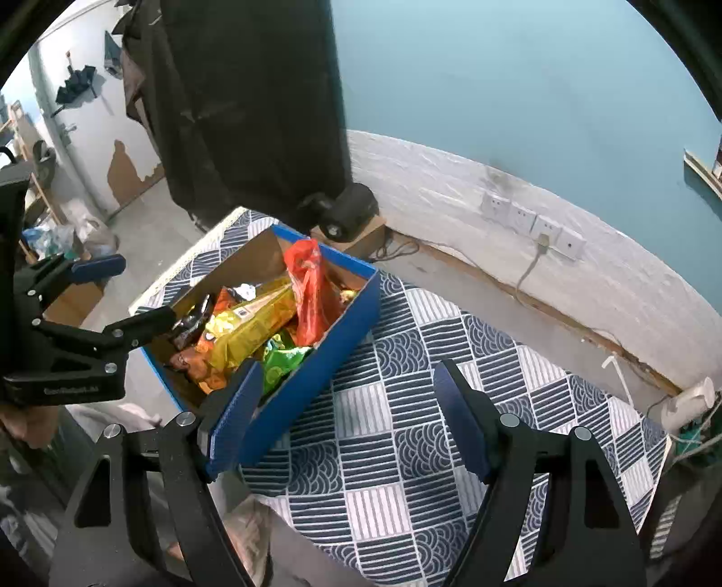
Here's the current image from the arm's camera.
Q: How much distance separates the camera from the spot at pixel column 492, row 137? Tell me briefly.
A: Depth: 23 inches.
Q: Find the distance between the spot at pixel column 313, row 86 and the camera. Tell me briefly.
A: Around 26 inches.
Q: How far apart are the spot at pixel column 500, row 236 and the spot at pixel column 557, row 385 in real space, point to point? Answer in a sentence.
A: It's about 22 inches.
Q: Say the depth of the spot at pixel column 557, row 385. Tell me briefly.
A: Estimated at 13 inches.
